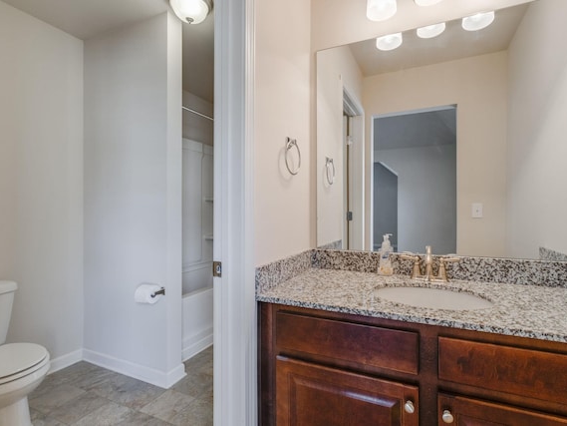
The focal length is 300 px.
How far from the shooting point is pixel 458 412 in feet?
2.63

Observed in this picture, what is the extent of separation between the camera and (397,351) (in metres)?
0.88

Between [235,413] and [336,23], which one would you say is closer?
[235,413]

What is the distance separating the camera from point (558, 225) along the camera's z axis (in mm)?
1169

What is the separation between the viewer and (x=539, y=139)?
1.21 meters

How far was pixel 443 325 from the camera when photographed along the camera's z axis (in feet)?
2.72

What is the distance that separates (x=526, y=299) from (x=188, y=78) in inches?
117

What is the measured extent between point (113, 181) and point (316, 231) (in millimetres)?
1587

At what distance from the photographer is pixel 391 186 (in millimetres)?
1555

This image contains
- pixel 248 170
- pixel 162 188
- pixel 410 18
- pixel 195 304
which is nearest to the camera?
pixel 248 170

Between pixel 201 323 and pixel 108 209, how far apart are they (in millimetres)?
1204

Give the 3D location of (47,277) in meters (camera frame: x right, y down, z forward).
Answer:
(-1.70, 0.47, 2.18)

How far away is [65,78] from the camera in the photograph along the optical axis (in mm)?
2272

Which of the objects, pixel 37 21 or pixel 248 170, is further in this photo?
pixel 37 21

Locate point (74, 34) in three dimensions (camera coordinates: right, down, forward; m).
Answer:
(-1.58, -1.35, 2.28)

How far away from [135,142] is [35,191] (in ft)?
2.53

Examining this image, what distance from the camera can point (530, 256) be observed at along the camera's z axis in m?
1.20

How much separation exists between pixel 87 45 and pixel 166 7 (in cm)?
89

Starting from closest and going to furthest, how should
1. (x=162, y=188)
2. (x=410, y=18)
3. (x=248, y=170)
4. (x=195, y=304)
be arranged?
(x=248, y=170) → (x=410, y=18) → (x=162, y=188) → (x=195, y=304)

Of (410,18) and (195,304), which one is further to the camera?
(195,304)

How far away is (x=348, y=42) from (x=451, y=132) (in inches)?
27.5

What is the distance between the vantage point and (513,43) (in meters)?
1.27

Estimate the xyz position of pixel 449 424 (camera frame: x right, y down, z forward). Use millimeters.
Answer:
(467, 592, 812)
